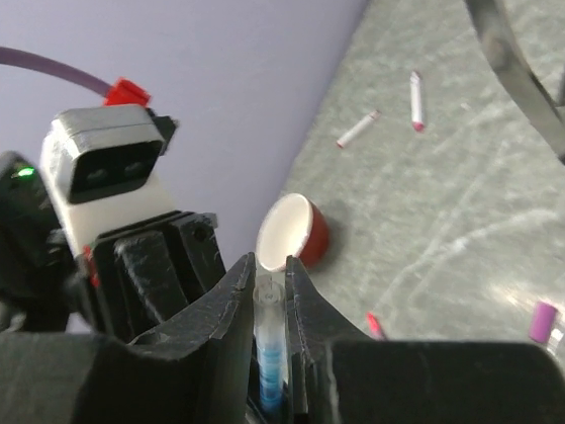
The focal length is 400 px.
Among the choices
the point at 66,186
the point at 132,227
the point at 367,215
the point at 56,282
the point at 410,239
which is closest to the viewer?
the point at 66,186

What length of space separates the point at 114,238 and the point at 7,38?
539mm

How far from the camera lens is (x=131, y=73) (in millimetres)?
630

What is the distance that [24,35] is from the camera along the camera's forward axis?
0.559 metres

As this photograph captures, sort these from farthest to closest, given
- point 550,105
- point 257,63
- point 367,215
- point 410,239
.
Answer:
point 257,63
point 367,215
point 410,239
point 550,105

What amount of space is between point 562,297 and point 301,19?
2.128 ft

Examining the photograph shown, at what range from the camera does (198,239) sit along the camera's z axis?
20.5cm

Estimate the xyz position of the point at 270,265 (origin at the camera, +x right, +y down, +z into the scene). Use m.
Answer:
(-0.017, 0.077, 0.569)

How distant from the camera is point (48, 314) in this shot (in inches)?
9.69

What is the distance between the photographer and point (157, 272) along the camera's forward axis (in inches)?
7.18

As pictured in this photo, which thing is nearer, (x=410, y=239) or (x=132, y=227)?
(x=132, y=227)

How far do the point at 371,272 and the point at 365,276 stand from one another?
0.033ft

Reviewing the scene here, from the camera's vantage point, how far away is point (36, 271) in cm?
22.3

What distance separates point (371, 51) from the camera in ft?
2.306

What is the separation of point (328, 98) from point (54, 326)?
2.027ft

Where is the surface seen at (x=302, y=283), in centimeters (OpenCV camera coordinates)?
(0.6, 2.1, 11.5)

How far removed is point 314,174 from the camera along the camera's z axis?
2.231ft

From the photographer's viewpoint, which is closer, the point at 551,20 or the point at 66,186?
the point at 66,186

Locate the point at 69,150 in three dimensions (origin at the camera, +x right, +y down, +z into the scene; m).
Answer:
(-0.083, -0.024, 0.154)

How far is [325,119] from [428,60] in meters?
0.210

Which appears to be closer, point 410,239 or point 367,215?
point 410,239

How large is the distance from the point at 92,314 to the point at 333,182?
48.3cm

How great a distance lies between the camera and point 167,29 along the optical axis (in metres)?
0.647
